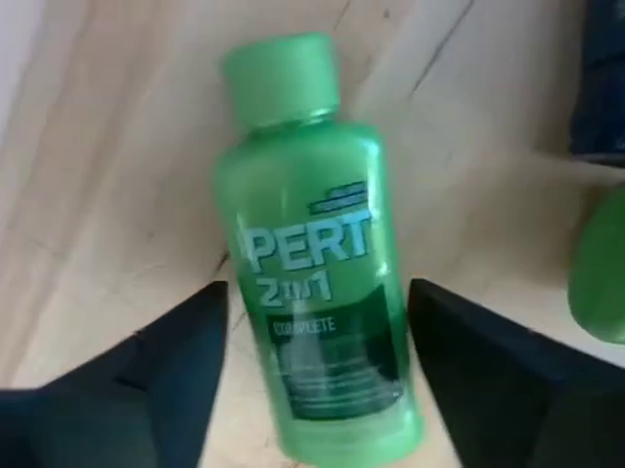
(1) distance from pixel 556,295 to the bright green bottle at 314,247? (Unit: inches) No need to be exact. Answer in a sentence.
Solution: The real-world distance between pixel 556,295 and the bright green bottle at 314,247 is approximately 3 in.
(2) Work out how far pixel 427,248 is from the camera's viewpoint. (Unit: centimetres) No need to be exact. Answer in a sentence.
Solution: Pixel 427,248 is at a depth of 12 cm.
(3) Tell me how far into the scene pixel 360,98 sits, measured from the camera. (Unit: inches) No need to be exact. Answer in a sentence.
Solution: From the lens, pixel 360,98 is about 4 in away.
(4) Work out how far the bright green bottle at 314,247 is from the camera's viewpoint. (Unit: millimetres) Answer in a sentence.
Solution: The range from the camera to the bright green bottle at 314,247 is 85 mm.
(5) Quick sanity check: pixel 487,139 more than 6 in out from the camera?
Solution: nope
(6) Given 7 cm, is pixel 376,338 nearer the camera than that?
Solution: nope
